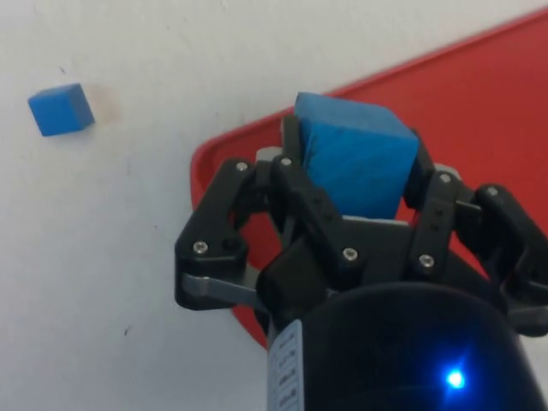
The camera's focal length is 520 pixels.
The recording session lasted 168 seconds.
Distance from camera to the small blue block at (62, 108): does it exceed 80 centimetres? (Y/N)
N
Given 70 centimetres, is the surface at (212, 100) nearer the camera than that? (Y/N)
Y
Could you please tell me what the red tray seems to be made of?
It seems to be made of plastic.
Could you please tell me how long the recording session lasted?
The recording session lasted 168 seconds.
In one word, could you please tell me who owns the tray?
Unknown
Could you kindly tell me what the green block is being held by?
The block being held is actually blue, not green, and it is held by a black gripper.
